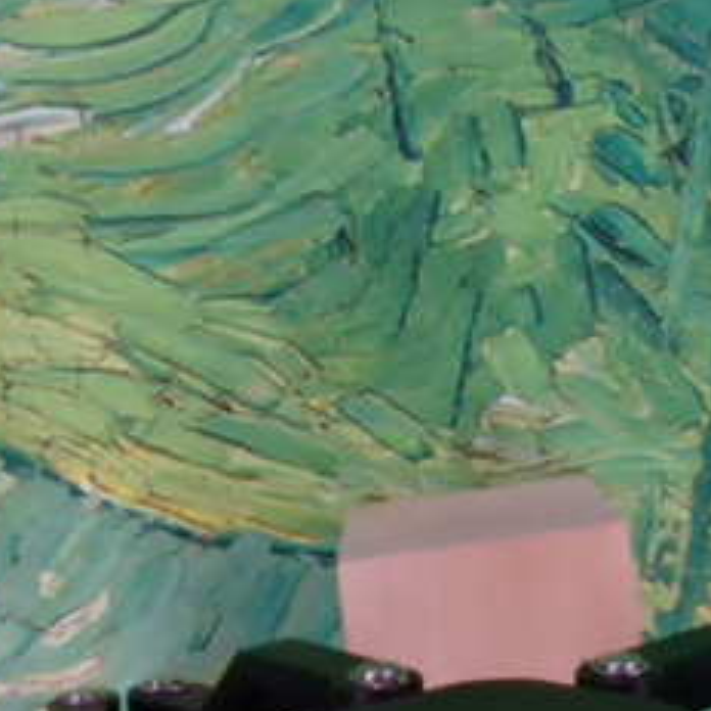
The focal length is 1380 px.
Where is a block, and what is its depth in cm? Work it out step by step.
Pixel: (485, 571)
Edges: (341, 608), (636, 571)
Span in pixels = sqrt((636 - 341)^2 + (608 - 571)^2) = 297 px
Real span: about 5.9 cm
Distance = focal length * real span / span in pixels = 1380 * 5.9 / 297 = 27.4 cm
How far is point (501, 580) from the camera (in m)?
0.276
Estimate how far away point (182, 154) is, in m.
0.325
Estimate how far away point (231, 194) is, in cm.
32.6
